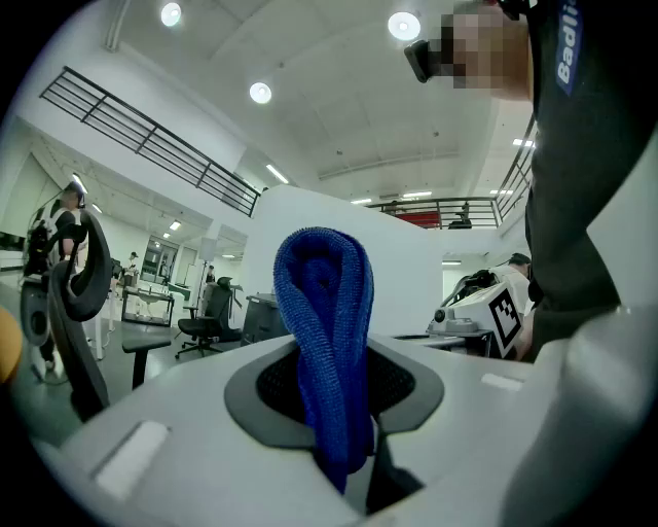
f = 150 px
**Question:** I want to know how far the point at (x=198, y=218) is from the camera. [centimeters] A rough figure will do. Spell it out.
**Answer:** Two hundred eighty-six centimetres

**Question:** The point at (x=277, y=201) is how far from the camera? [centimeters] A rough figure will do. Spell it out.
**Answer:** Three hundred thirty-nine centimetres

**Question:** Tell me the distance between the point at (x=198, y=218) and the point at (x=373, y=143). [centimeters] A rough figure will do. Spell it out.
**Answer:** Five hundred thirty-six centimetres

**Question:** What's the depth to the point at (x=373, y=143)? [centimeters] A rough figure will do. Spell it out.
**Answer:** Four hundred twenty-one centimetres

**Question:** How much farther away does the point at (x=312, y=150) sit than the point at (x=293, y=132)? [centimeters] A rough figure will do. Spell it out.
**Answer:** Seventy-four centimetres

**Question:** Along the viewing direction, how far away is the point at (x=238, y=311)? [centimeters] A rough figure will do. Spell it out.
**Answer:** Two hundred sixty-three centimetres

